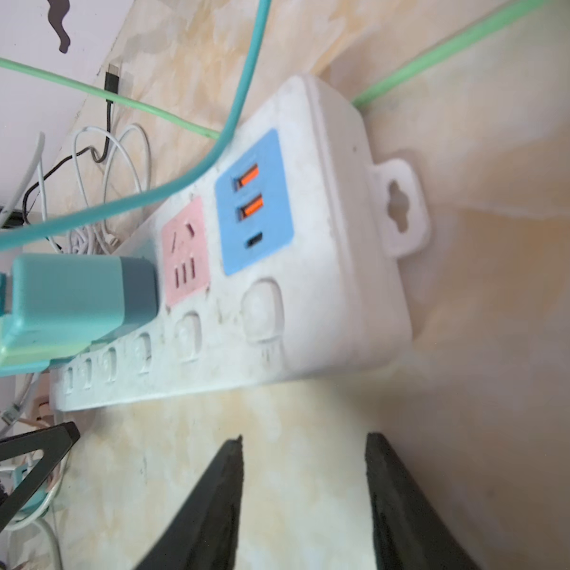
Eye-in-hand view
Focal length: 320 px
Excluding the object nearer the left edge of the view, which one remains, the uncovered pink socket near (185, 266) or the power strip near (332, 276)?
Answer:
The power strip.
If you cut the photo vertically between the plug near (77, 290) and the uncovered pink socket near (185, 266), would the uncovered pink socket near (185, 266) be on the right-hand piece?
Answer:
Yes.
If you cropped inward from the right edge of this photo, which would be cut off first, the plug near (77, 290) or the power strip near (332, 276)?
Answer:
The power strip.
